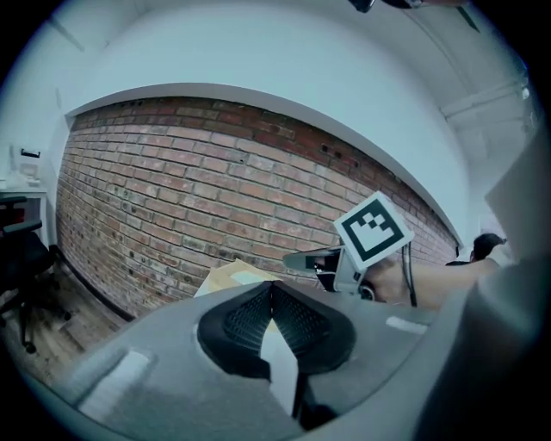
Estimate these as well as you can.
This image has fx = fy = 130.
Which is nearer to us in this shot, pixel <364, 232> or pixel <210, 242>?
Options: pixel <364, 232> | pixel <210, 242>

pixel <364, 232>

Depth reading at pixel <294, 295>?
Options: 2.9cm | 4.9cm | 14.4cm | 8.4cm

8.4cm

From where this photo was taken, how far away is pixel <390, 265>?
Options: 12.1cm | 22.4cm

12.1cm

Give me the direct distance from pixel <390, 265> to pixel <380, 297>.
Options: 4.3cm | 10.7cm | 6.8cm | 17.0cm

4.3cm

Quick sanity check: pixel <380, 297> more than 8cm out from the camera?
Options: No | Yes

Yes

